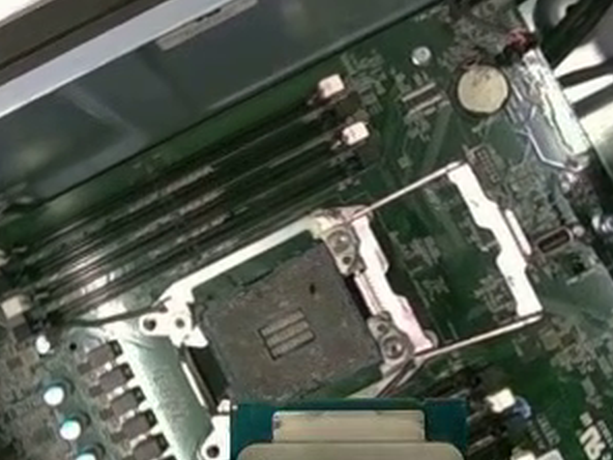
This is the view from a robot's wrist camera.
### Looking at this photo, would you say the spot at (65, 144) is nearer to the camera than the spot at (527, 278)? (yes/no)
yes

### please estimate depth for the spot at (392, 23)
330 mm

### Find which of the cpu cover seen at (504, 233) and the spot at (295, 1) lies farther from the camera.
the cpu cover seen at (504, 233)

### For this image, determine the depth of the spot at (551, 162).
329 mm

### I want to know how far the spot at (203, 249) is from the camera.
328 mm

